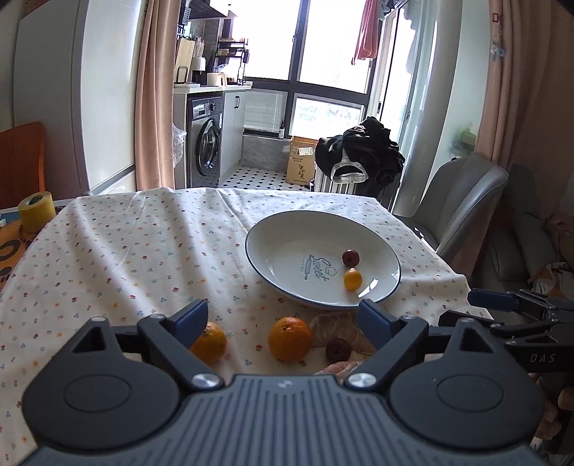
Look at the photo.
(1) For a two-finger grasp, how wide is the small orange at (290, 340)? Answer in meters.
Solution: approximately 0.042 meters
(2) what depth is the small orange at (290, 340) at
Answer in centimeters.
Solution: approximately 23.3 centimeters
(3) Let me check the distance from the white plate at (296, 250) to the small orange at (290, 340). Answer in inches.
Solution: approximately 7.0 inches
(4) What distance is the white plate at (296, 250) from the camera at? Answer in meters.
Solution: approximately 0.394 meters
